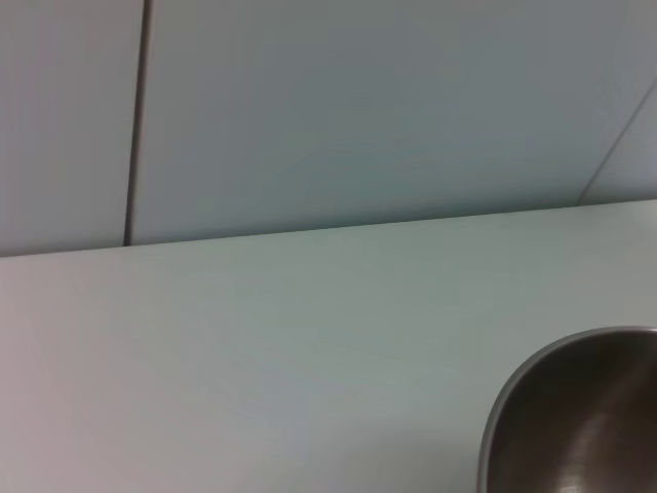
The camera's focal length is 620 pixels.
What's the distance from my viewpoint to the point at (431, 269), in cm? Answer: 41.5 cm.
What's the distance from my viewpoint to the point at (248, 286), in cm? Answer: 35.7 cm.
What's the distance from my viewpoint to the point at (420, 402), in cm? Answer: 32.3 cm.
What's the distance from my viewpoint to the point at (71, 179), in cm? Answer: 31.9 cm.
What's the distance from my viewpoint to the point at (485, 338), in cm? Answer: 37.4 cm.
